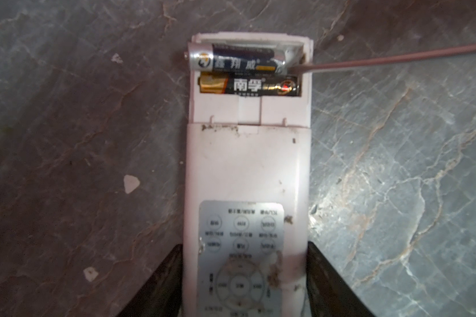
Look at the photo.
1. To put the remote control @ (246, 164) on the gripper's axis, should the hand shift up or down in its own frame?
Up.
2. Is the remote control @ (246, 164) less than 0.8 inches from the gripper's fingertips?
No.
